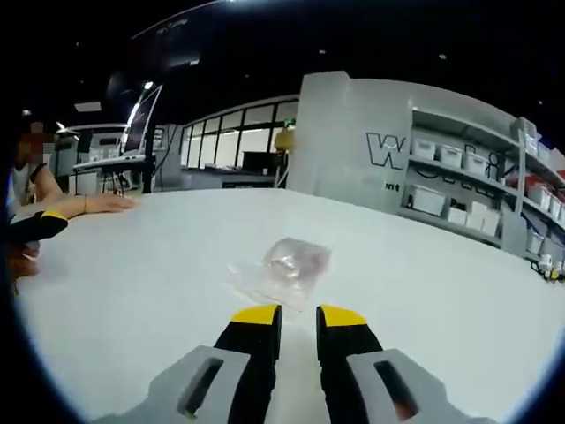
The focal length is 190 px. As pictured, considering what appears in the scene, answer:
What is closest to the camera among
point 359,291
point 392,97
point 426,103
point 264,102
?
point 359,291

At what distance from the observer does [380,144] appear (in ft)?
10.045

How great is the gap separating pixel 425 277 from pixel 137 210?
59.1 cm

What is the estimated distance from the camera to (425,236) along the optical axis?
0.473m

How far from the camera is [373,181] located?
10.130 ft

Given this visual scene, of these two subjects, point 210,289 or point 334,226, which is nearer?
point 210,289

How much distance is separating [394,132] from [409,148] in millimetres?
1013

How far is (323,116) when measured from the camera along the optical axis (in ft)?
11.265

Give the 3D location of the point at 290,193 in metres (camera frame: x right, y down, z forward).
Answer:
(-0.016, -0.133, 0.959)

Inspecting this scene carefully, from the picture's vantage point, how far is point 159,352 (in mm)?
74

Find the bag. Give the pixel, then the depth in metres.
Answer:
(283, 266), 0.216 metres

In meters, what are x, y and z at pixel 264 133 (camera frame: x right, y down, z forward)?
(-0.699, -2.076, 4.200)

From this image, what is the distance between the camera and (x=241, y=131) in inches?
174.73

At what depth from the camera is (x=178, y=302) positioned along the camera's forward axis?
127 mm

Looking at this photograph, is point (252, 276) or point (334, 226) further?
point (334, 226)

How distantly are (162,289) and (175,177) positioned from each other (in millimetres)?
2909

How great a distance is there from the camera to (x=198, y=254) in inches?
8.43

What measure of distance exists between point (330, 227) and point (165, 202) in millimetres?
452

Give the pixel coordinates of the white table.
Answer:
(132, 292)
